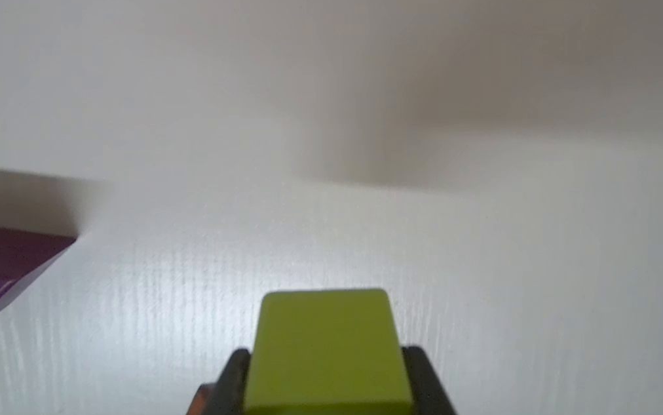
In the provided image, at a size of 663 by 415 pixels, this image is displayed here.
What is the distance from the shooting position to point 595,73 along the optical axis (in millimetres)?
142

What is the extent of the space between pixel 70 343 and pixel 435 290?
14.4 centimetres

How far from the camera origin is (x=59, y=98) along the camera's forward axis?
15.0 cm

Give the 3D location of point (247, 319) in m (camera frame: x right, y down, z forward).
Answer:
(-0.032, 0.038, 0.176)

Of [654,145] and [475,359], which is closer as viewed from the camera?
[654,145]

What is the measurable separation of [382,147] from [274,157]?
3.8 centimetres

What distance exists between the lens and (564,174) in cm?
15.3

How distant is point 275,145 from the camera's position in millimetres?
153

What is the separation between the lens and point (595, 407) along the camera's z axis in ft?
0.598

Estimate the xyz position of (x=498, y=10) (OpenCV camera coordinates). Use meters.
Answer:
(0.055, -0.060, 0.137)

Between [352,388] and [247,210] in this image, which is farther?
[247,210]

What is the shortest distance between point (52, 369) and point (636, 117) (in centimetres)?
23.5

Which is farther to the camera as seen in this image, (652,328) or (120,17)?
(652,328)

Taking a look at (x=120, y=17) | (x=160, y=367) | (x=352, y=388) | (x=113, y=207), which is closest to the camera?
(x=352, y=388)

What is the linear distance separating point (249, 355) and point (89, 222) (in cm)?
10.4

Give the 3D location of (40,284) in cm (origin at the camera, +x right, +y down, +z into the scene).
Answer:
(-11.3, 2.6, 17.5)

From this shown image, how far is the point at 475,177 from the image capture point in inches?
6.10

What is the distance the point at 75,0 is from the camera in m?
0.138

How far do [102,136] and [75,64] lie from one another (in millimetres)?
25

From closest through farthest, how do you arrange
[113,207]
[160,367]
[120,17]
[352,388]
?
[352,388] < [120,17] < [113,207] < [160,367]

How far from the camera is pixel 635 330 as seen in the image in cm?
17.1

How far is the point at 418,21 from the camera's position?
0.139 metres

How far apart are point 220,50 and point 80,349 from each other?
12.5cm
